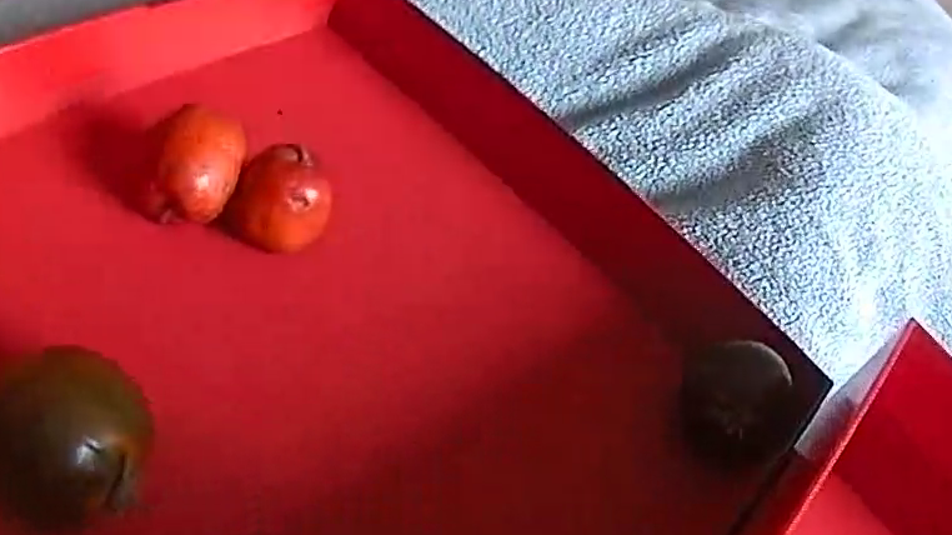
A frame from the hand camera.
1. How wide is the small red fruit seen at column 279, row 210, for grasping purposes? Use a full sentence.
The physical width of the small red fruit seen at column 279, row 210 comes out to 0.028 meters.
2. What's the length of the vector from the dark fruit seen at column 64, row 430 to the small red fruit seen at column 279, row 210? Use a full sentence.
From the dark fruit seen at column 64, row 430 to the small red fruit seen at column 279, row 210 it is 0.102 meters.
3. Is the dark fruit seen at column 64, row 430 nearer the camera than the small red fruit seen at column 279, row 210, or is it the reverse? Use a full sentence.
Comparing the dark fruit seen at column 64, row 430 and the small red fruit seen at column 279, row 210, the smaller distance from the camera belongs to the dark fruit.
